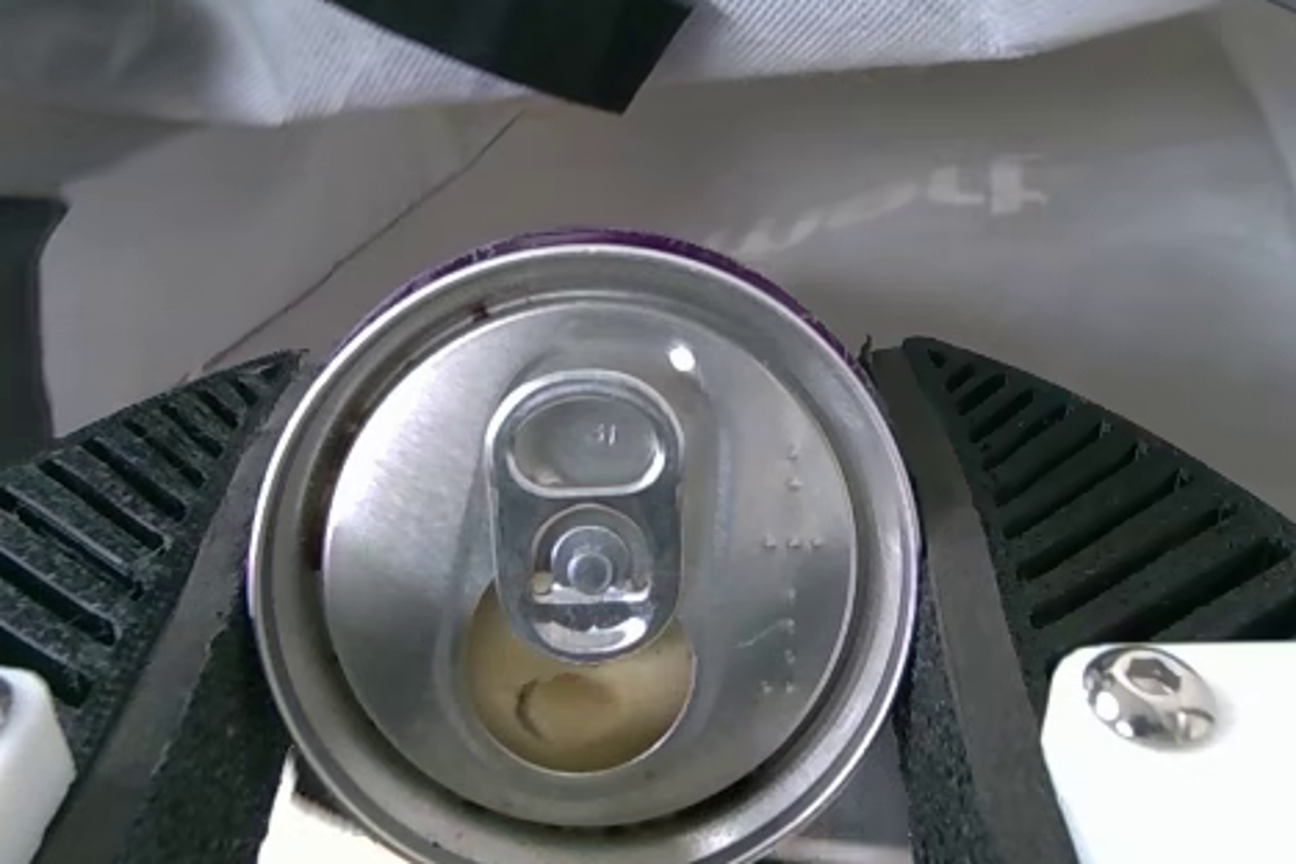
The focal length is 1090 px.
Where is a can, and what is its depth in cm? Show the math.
Pixel: (585, 546)
Endpoints: (250, 570), (915, 570)
Apparent span = 915 - 250 = 665 px
True span ≈ 5.3 cm
Depth = focal length × true span / apparent span = 1090 × 5.3 / 665 = 8.7 cm
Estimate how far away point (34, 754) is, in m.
0.063
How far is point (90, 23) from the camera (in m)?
0.206
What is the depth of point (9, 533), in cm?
8.3
